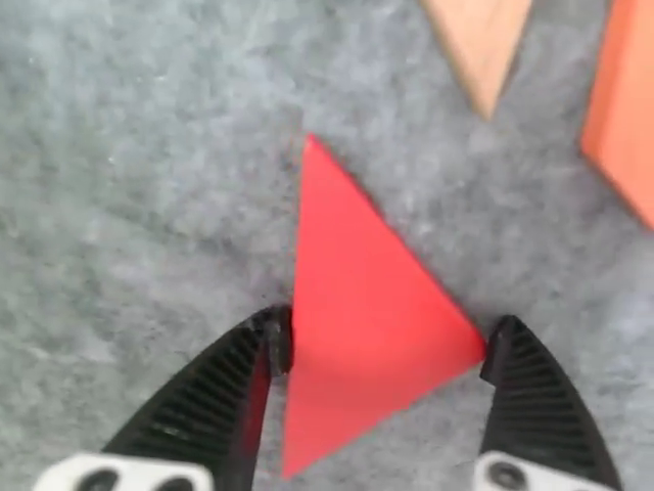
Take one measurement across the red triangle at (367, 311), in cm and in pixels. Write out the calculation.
Physical size ≈ 4.9 cm
Edges: (293, 306), (466, 318)
Apparent size = √((466 − 293)² + (318 − 306)²) = 173 px
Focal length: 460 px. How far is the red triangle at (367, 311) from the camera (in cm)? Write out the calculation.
Distance = focal length × physical size / apparent size = 460 × 4.9 / 173 = 13.0 cm
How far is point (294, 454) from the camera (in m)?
0.151
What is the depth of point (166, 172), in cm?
11.0
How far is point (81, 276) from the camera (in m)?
0.121
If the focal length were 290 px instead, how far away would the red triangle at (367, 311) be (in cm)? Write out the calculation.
Distance = focal length × physical size / apparent size = 290 × 4.9 / 173 = 8.2 cm
